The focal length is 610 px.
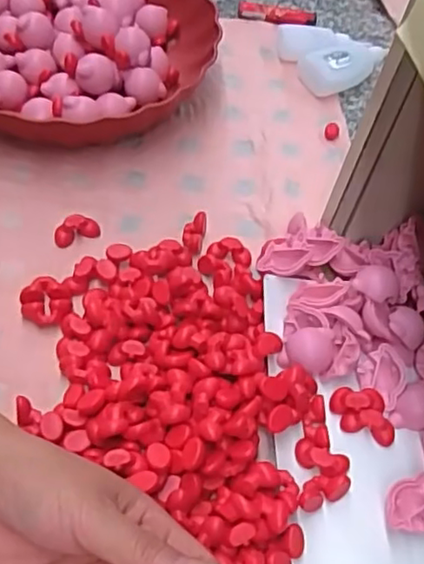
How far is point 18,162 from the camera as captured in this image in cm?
47.6

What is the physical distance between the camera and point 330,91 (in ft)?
1.817

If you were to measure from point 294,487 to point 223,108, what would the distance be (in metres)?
0.329

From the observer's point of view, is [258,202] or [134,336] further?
[258,202]

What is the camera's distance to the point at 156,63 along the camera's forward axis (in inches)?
21.11

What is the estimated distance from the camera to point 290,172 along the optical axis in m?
0.496

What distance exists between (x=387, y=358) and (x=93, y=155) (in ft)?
0.903

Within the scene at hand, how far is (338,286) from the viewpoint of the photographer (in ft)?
1.299

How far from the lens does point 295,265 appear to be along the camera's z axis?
1.336 feet

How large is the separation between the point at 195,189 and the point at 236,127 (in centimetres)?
7.7

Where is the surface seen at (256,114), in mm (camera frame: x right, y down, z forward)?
(38, -140, 531)

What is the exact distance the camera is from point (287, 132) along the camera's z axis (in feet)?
1.721

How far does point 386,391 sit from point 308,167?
205 mm

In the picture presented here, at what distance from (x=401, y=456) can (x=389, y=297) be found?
9.7 centimetres

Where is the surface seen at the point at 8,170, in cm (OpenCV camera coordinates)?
(-15.2, -8.3, 46.8)

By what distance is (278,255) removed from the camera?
412 mm

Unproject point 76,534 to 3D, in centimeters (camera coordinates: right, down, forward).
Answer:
(-5.6, 10.4, 24.6)

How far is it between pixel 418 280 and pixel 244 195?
153 millimetres

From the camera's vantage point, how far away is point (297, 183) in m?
0.485

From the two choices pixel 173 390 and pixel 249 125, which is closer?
pixel 173 390

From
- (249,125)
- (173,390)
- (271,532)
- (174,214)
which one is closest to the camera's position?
(271,532)

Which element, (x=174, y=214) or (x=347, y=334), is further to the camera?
(x=174, y=214)

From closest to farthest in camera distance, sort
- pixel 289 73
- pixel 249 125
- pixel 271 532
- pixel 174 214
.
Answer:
pixel 271 532 → pixel 174 214 → pixel 249 125 → pixel 289 73
